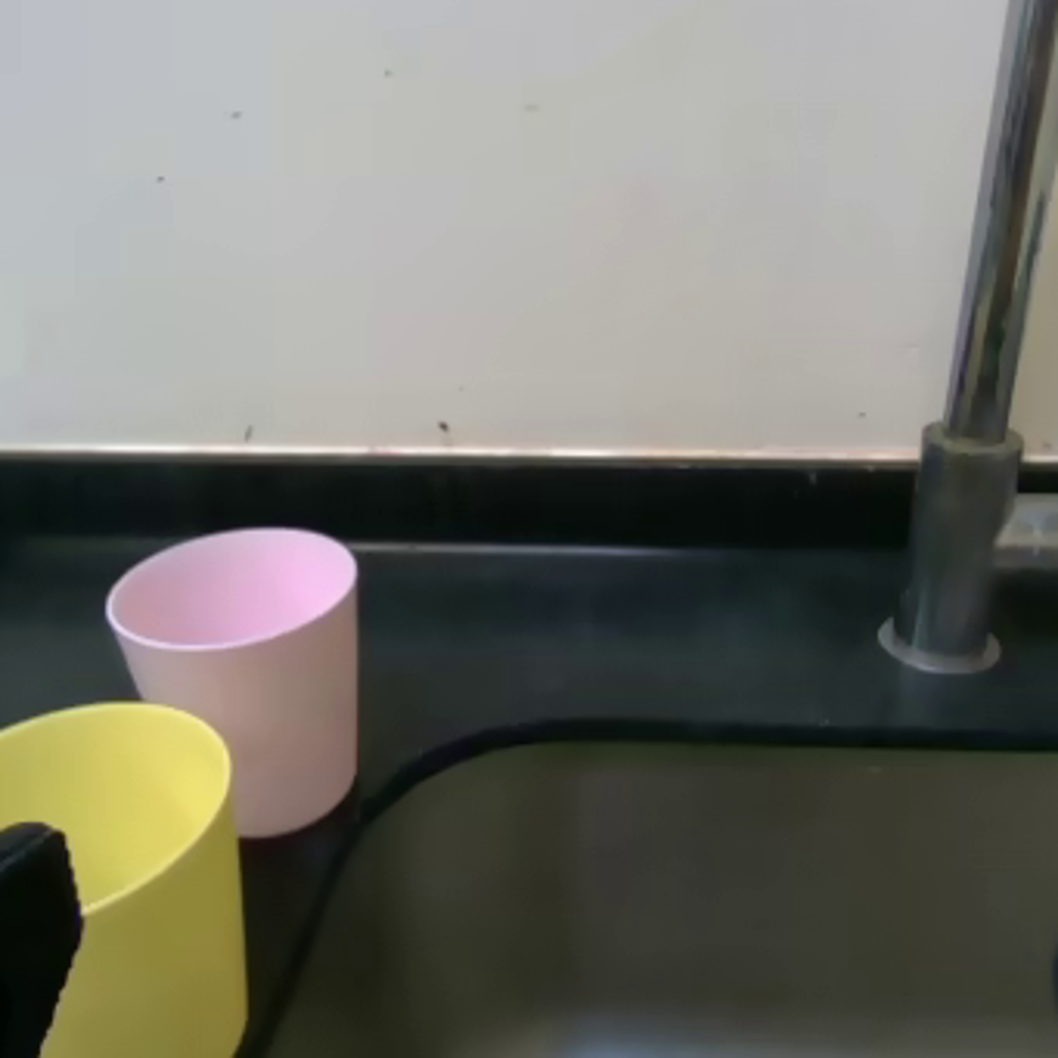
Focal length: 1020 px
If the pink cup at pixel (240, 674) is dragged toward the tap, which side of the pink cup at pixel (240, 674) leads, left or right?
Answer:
Right
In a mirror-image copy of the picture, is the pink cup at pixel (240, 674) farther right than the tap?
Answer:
Yes
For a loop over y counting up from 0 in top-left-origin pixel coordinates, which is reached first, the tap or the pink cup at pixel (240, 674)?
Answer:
The tap
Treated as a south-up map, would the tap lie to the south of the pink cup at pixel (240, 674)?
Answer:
Yes
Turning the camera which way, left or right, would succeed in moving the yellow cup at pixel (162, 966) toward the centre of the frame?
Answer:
Left
